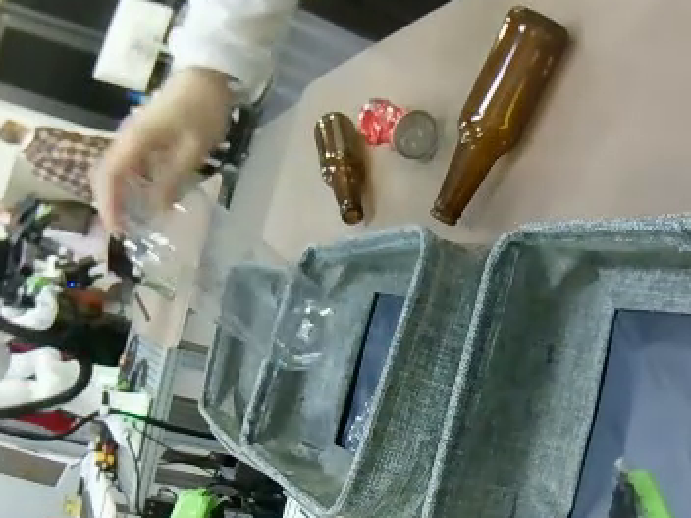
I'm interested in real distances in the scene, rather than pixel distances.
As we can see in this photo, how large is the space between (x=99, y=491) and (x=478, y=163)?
241.4 cm

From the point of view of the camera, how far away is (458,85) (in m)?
0.725

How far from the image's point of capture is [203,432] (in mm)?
2428

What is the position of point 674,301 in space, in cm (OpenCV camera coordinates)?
(18.8, 2.2, 37.6)

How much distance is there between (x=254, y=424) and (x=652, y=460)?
0.442 m

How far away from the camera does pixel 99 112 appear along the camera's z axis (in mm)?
5367

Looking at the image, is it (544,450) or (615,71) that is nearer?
(544,450)

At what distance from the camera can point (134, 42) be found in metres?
4.937

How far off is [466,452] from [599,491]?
8.6 centimetres

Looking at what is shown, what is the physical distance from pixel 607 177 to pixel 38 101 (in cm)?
551.5

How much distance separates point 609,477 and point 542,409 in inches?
2.74

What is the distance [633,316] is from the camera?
0.405 meters

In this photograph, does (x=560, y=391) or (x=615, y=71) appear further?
(x=615, y=71)

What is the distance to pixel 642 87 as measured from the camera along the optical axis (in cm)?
46.9

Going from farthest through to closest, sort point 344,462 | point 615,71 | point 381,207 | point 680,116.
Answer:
point 381,207
point 344,462
point 615,71
point 680,116

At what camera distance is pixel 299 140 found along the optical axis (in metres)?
1.165

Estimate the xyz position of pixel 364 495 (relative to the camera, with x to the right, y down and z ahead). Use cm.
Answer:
(1.1, 15.8, 45.9)

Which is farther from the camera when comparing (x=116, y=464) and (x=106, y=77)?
(x=106, y=77)

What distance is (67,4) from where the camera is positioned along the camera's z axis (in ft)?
17.006

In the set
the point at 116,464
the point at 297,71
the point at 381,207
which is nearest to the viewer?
the point at 381,207

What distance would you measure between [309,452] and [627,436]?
1.317 feet

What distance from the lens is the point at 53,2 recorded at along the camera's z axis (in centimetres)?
514.8

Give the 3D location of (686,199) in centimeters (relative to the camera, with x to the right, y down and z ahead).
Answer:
(21.1, -4.0, 40.8)
